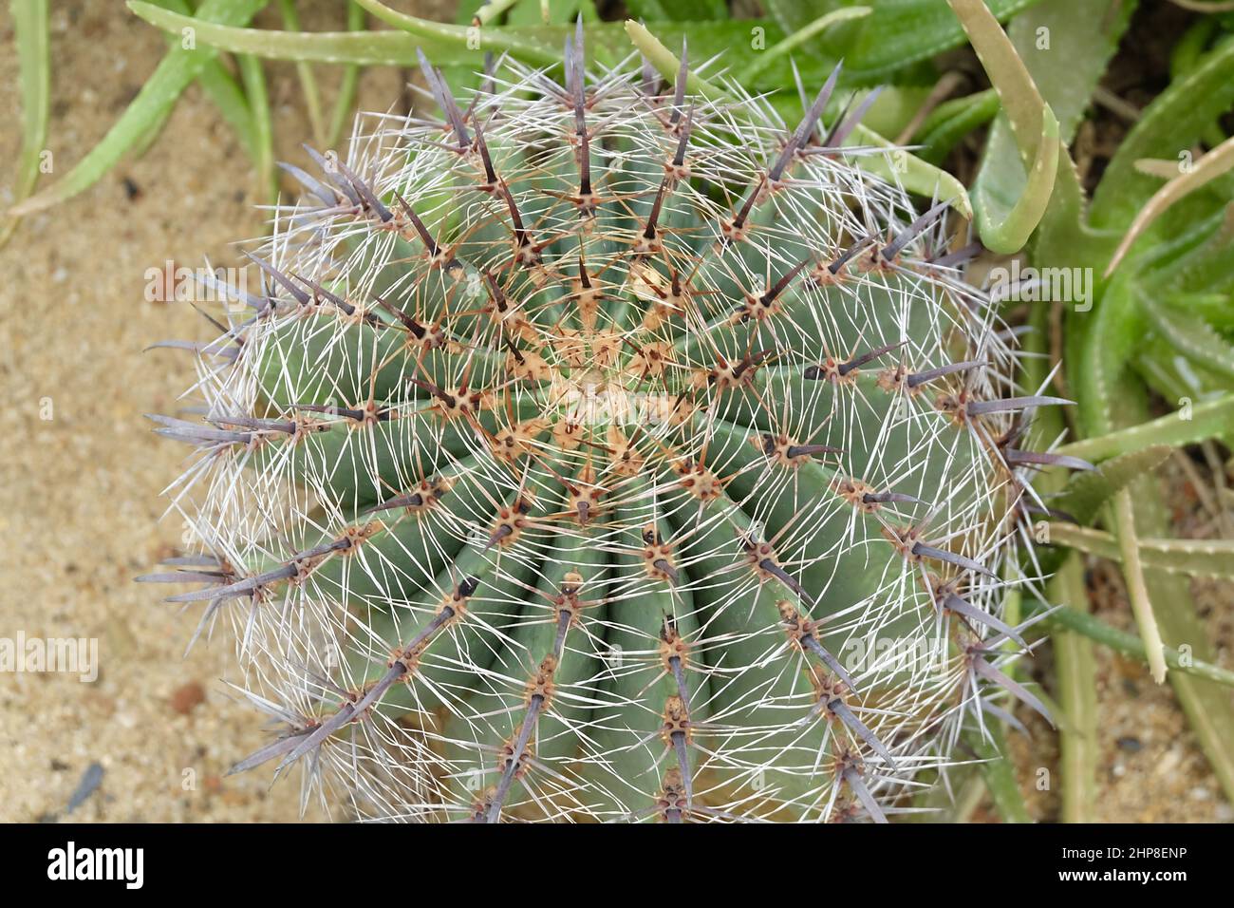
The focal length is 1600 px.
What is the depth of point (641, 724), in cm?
54.5
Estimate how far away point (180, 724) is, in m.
0.806
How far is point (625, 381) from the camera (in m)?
0.541
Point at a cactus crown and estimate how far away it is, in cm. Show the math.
Pixel: (606, 463)
Edge pixels: (161, 420), (1019, 506)
Size in the image = √((1019 − 161)² + (506 − 420)²) = 862 px
Actual size ≈ 30.0 cm
Depth = focal length × actual size ÷ size in the image = 1600 × 30.0 ÷ 862 = 55.7 cm
